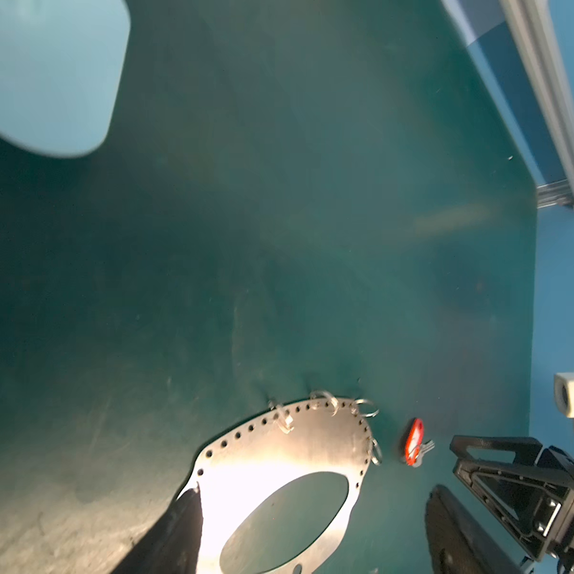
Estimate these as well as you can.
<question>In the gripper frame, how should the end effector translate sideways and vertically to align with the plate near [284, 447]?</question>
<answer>left by 1.8 centimeters; down by 8.3 centimeters</answer>
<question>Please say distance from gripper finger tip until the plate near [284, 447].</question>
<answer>12.8 centimeters</answer>
